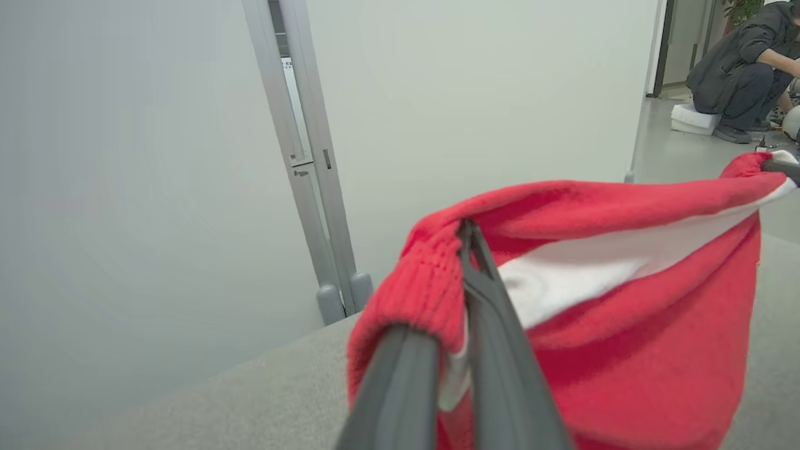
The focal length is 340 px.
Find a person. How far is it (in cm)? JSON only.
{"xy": [747, 64], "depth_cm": 225.1}
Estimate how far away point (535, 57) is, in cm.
76.1
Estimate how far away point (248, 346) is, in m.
0.627
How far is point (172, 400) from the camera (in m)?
0.292
